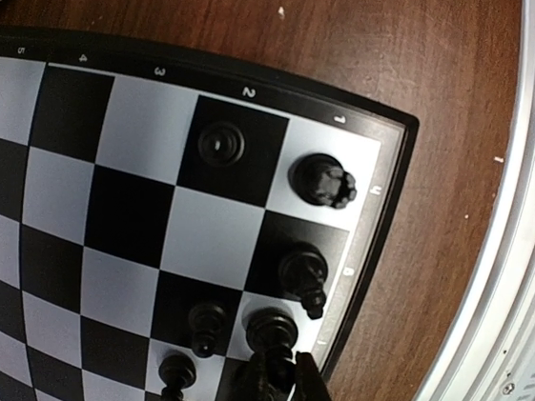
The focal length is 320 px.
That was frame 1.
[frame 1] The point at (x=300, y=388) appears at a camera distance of 7 centimetres.
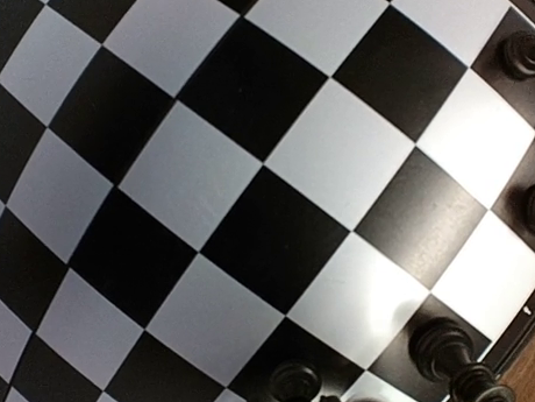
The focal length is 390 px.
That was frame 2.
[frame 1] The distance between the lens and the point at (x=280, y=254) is 11 centimetres.
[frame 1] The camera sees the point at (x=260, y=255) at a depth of 11 centimetres.
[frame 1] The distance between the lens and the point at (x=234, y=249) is 11 centimetres.
